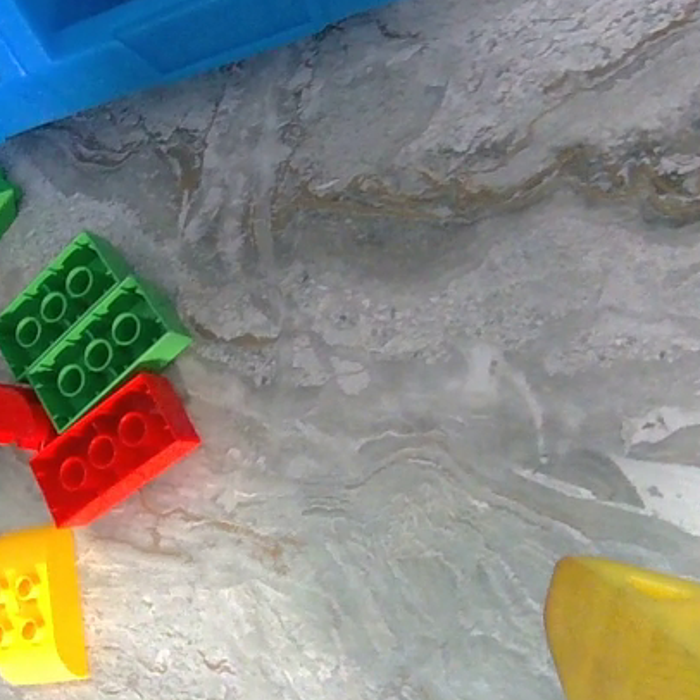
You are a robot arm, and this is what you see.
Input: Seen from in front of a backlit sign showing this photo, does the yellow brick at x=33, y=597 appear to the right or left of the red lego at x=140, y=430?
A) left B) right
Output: A)
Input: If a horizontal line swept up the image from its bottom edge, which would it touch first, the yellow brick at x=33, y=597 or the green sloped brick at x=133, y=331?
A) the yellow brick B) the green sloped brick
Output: A)
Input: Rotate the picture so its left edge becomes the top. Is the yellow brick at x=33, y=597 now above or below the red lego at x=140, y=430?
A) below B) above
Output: B)
